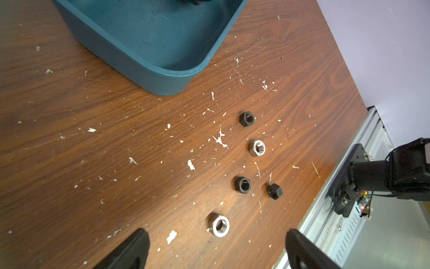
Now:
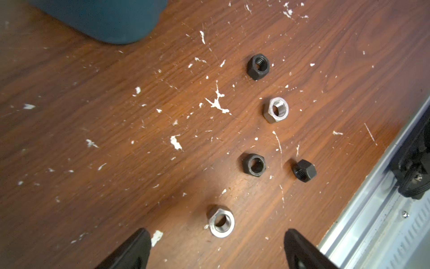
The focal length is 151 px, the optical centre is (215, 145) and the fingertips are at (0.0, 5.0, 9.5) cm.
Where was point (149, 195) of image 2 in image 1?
[169, 202]
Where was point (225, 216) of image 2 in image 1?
[223, 222]
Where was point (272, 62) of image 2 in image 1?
[255, 116]
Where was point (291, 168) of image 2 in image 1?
[266, 189]
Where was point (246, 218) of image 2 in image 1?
[236, 224]
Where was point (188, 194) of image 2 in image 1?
[197, 203]
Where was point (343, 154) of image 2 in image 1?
[299, 182]
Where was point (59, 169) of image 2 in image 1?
[107, 178]
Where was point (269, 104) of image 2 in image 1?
[253, 144]
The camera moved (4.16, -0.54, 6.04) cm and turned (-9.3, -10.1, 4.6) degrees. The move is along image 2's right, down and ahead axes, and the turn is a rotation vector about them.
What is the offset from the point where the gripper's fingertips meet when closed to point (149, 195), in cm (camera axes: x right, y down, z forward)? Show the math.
Match in image 1: (169, 202)
Lens distortion: small
With the camera's turn undone = (169, 202) rotated by (9.3, 10.1, -4.6) degrees = (202, 176)
Shift in x = 202 − 149 = 53 px
Pixels from centre = 202 − 215 = -13 px
Depth = (focal length × move right − pixels from centre × move ahead) / shift = (151 × 4.16 − (-13) × 6.04) / 53 = (628.16 − (-78.52)) / 53 = 706.68 / 53 = 13.3 cm
Right of the camera ≈ -5.8 cm
Down from the camera ≈ 4.0 cm
Offset = (right, down, depth) − fingertips = (-5.8, 4.0, 13.3) − (0.0, 5.0, 9.5) = (-5.8, -1.0, 3.8) cm
Is that point where the fingertips would close? no
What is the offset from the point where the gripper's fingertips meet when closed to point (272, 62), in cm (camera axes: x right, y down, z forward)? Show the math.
Match in image 1: (255, 116)
Lens distortion: small, but non-square pixels can throw off triangulation
Depth ≈ 17.7 cm
Right of the camera ≈ 6.7 cm
Down from the camera ≈ -9.2 cm
Offset = (right, down, depth) − fingertips = (6.7, -9.2, 17.7) − (0.0, 5.0, 9.5) = (6.7, -14.2, 8.2) cm
Is that point where the fingertips would close? no
